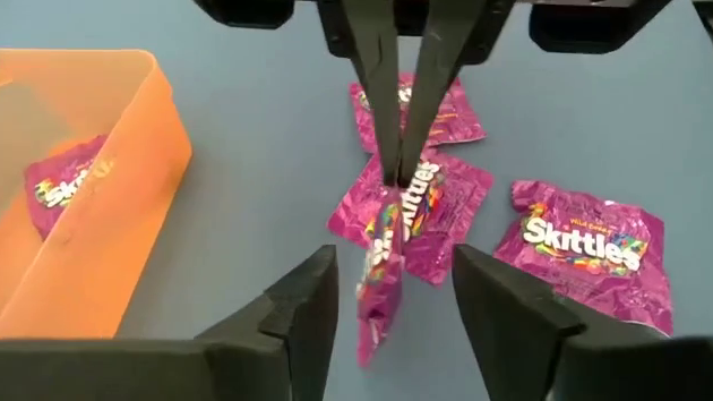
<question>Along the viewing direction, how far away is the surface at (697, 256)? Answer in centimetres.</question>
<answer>18.9 centimetres.</answer>
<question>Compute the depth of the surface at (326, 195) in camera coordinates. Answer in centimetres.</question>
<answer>22.5 centimetres.</answer>
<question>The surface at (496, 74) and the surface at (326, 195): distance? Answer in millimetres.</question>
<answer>162 millimetres.</answer>
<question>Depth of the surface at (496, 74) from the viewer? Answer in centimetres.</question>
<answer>27.5 centimetres.</answer>
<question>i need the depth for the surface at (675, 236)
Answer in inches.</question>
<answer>7.7 inches.</answer>
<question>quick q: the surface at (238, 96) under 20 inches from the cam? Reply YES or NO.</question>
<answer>YES.</answer>
